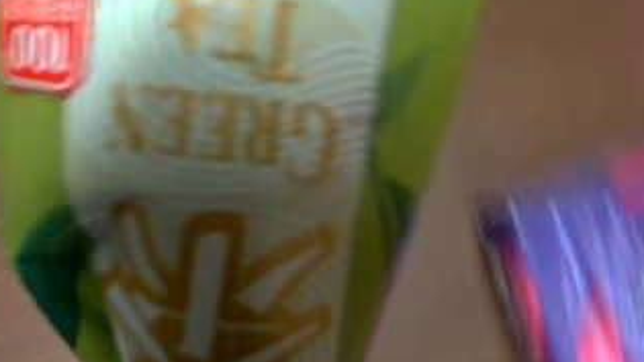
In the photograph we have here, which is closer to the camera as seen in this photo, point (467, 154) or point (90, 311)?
point (90, 311)

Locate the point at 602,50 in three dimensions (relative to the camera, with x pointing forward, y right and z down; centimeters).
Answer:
(47.1, 18.6, -8.9)

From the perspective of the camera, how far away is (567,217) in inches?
15.48

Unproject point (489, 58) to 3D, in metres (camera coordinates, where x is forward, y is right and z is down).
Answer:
(0.461, 0.111, -0.083)

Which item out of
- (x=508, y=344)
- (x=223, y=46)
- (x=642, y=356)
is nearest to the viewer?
(x=223, y=46)

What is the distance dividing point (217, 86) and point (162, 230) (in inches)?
0.56

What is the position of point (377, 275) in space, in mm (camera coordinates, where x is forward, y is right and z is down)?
(69, 5, 9)

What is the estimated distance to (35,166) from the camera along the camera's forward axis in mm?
64

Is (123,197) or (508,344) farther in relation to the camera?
(508,344)

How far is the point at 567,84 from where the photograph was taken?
0.464m

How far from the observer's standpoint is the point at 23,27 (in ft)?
0.201

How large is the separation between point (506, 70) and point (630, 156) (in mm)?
95

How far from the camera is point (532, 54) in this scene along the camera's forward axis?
18.31 inches

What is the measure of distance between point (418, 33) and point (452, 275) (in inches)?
15.08

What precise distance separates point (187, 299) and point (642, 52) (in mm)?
481

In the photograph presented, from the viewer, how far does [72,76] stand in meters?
0.059

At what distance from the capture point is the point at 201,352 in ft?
0.204

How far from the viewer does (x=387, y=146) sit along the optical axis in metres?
0.064

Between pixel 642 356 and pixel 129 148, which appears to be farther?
pixel 642 356

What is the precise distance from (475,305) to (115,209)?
0.393 meters

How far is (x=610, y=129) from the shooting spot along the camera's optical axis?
46.1 cm

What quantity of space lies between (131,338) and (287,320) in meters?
0.016

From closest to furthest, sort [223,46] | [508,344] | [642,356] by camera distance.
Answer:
[223,46], [642,356], [508,344]
